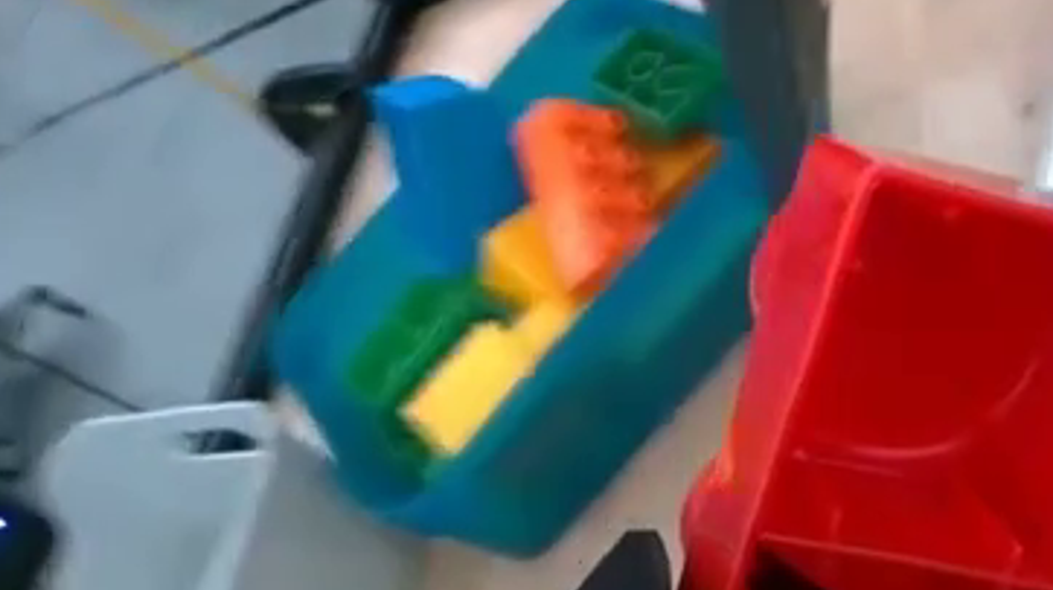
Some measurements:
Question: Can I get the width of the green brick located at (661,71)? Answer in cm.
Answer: Approx. 3cm.

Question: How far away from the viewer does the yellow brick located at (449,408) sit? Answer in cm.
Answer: Approx. 28cm.

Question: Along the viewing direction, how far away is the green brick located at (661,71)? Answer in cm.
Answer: Approx. 31cm.

